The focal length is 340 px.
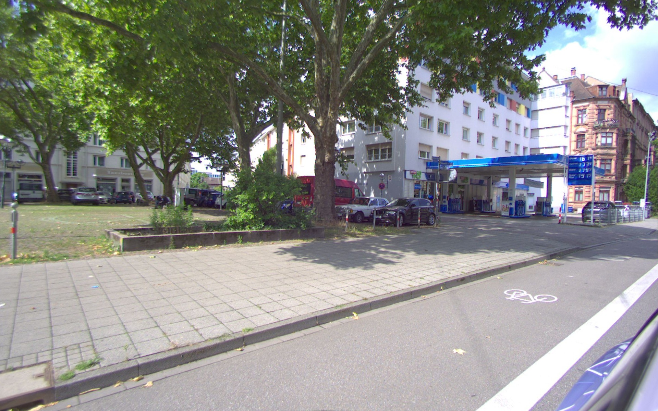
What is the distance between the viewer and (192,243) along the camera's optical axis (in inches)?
325

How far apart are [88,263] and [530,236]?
50.7 ft

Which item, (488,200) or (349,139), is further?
(488,200)

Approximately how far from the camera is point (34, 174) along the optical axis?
46.4 meters

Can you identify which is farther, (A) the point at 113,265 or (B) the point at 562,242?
(B) the point at 562,242

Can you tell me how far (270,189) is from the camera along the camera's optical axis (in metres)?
9.86

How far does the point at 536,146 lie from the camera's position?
51.0m

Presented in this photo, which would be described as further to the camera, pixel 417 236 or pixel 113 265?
pixel 417 236

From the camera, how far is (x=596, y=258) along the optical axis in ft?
32.3

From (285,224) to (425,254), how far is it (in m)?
4.15

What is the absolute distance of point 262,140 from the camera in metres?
68.9

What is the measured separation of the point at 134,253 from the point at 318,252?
4.01 m

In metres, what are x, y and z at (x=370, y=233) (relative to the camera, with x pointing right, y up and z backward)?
(1.66, -1.13, -12.38)

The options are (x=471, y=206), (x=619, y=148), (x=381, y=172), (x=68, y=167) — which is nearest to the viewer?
(x=381, y=172)

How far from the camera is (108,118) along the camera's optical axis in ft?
67.5

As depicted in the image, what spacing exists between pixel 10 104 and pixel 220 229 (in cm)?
4179

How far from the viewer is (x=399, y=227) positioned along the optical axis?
15008 mm

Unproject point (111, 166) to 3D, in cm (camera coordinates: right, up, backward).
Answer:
(-3268, 522, -5220)

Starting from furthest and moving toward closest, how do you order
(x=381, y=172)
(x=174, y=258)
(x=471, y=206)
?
(x=471, y=206) → (x=381, y=172) → (x=174, y=258)

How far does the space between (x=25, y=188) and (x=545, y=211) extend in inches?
2038

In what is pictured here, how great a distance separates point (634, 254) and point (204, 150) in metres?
32.2

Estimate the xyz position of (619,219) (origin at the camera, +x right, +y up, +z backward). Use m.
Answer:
(20.68, -1.19, -23.90)

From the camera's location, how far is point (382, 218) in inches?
646
